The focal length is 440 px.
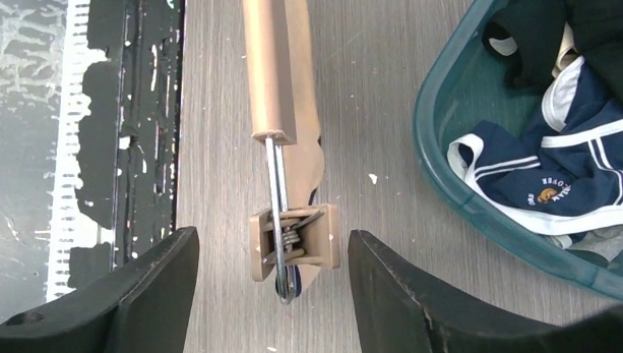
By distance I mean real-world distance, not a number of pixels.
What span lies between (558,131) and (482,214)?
0.125m

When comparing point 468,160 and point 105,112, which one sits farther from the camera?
point 105,112

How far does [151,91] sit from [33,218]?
7.02 inches

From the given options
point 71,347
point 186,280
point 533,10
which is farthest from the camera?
point 533,10

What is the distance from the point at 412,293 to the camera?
90 millimetres

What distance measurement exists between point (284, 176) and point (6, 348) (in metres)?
0.106

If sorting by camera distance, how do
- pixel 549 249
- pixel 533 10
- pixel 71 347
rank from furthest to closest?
1. pixel 533 10
2. pixel 549 249
3. pixel 71 347

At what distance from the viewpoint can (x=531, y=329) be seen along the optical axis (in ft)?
0.239

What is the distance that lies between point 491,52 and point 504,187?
13.3 cm

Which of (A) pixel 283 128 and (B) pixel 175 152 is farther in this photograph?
(B) pixel 175 152

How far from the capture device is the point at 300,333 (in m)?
0.403

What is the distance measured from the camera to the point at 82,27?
457mm

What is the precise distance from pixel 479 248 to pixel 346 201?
12.7cm

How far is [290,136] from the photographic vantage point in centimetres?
14.1

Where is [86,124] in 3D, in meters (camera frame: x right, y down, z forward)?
(-0.233, -0.054, 0.439)

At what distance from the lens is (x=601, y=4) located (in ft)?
1.108

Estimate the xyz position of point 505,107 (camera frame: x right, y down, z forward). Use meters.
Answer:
(0.179, -0.064, 0.420)

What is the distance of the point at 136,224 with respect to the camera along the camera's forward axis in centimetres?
42.3

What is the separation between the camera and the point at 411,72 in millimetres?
436

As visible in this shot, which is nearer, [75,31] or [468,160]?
[468,160]

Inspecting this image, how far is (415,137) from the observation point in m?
0.342

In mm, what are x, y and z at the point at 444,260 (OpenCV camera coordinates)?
(120, 77, 407)

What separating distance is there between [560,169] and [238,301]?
0.303 meters
